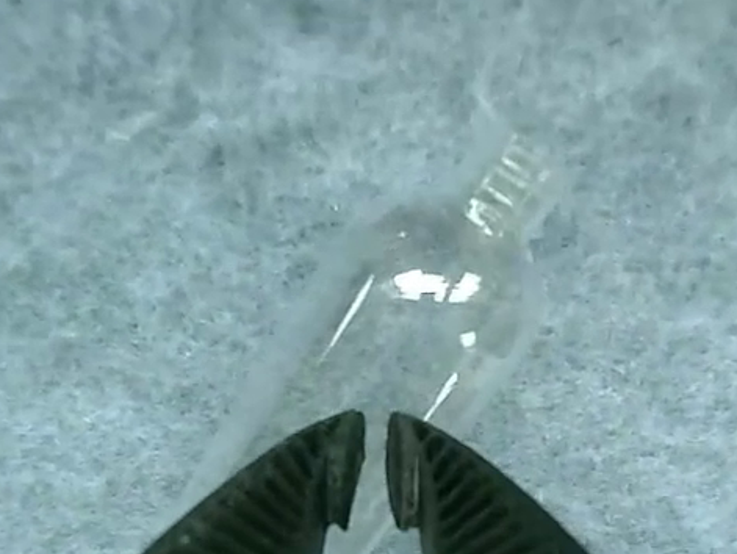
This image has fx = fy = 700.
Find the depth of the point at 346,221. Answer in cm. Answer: Roughly 12.4 centimetres.
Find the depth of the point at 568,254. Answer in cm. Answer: Roughly 12.9 centimetres.
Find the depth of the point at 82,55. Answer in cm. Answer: Roughly 11.0 centimetres.
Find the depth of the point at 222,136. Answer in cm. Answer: Roughly 11.6 centimetres.
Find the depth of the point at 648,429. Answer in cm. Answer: Roughly 15.1 centimetres.
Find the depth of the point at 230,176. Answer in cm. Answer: Roughly 11.9 centimetres.
